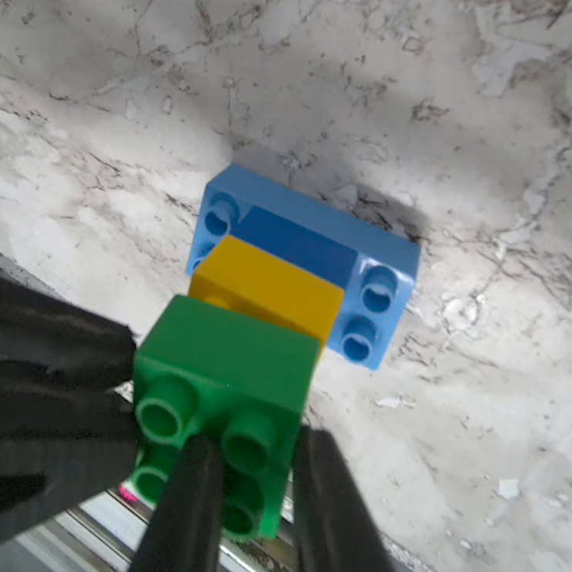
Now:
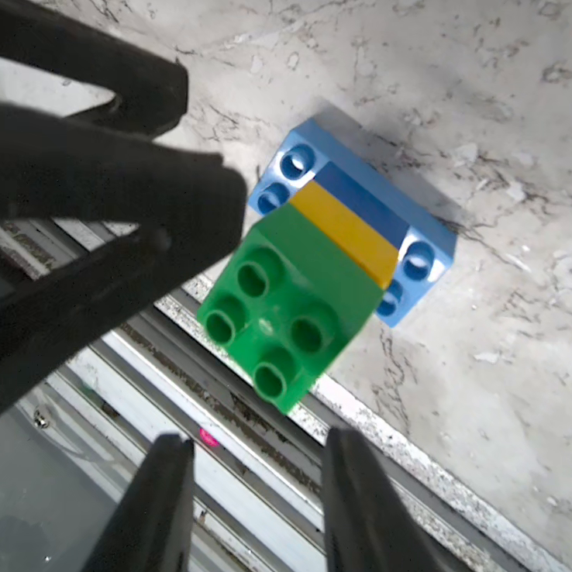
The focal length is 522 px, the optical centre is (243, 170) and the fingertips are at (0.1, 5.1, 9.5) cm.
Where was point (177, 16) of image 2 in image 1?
[47, 61]
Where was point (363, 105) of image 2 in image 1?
[241, 148]
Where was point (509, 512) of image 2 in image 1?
[426, 557]
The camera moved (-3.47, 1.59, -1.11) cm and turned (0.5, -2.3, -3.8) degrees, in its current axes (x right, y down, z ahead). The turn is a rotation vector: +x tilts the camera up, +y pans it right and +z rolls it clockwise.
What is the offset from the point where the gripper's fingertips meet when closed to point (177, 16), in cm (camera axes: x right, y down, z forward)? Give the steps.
Same point in image 1: (47, 61)
Lens distortion: small
With the camera's turn undone = (47, 61) rotated by (-0.5, 2.3, 3.8) degrees = (78, 55)
Disparity in x = 78 - 177 = -99 px
Pixels from centre = 78 - 243 = -165 px
Depth = (focal length * move right - pixels from centre * move ahead) / disparity = (522 * (-3.47) - (-165) * (-1.11)) / (-99) = (-1811.34 - 183.15) / (-99) = -1994.49 / (-99) = 20.1 cm
Right of the camera ~ -2.5 cm
Down from the camera ~ -5.5 cm
From the fingertips = (right, down, depth) - fingertips = (-2.5, -5.5, 20.1) - (0.1, 5.1, 9.5) = (-2.6, -10.6, 10.6) cm
Between the fingers? no
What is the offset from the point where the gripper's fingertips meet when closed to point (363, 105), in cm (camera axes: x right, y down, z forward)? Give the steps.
Same point in image 1: (241, 148)
Lens distortion: small
With the camera's turn undone = (241, 148) rotated by (-0.5, 2.3, 3.8) degrees = (263, 153)
Disparity in x = 263 - 363 = -100 px
Pixels from centre = 263 - 243 = 20 px
Depth = (focal length * move right - pixels from centre * move ahead) / disparity = (522 * (-3.47) - 20 * (-1.11)) / (-100) = (-1811.34 - (-22.2)) / (-100) = -1789.14 / (-100) = 17.9 cm
Right of the camera = (x - centre x) * depth / focal length = (363 - 243) * 17.9 / 522 = 4.1 cm
Down from the camera = (y - centre y) * depth / focal length = (105 - 170) * 17.9 / 522 = -2.2 cm
From the fingertips = (right, down, depth) - fingertips = (4.1, -2.2, 17.9) - (0.1, 5.1, 9.5) = (4.0, -7.3, 8.4) cm
Between the fingers? no
